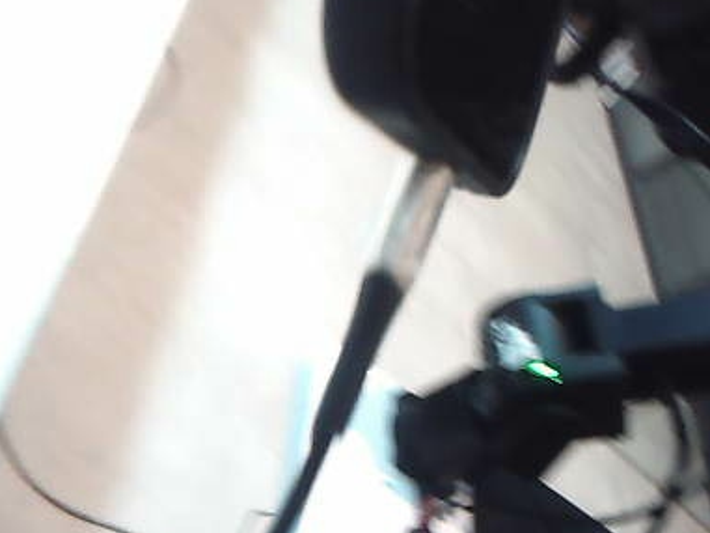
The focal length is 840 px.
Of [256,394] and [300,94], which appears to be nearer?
[256,394]

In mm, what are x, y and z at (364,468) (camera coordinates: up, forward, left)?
(-116, 485, -5)

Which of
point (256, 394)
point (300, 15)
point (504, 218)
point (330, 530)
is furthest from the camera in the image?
point (504, 218)

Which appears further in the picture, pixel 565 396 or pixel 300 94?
pixel 300 94

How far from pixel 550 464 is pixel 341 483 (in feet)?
0.370

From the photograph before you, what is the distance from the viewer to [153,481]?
132.1 cm

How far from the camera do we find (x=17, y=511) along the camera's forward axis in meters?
1.120

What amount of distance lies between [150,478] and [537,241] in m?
2.145

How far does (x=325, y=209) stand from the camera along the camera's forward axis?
83.42 inches

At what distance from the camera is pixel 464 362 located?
2.293m

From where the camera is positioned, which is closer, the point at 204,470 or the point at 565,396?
the point at 565,396

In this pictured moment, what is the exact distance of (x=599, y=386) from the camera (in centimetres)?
43.9

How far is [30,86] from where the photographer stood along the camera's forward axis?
0.426 metres

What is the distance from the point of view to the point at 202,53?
2.030 meters

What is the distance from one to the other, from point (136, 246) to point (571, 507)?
1095 millimetres

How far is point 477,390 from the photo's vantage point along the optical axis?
1.546ft

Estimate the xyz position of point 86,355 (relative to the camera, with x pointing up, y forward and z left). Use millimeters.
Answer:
(-142, 1336, 431)

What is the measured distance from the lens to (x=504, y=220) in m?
3.011

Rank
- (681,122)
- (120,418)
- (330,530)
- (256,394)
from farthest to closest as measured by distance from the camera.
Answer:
(256,394), (120,418), (330,530), (681,122)

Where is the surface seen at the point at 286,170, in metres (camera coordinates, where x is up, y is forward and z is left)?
(0.235, 2.065, 0.169)

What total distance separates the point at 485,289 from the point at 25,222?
2.303 meters

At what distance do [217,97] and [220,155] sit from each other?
0.610 ft

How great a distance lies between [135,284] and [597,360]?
1169mm
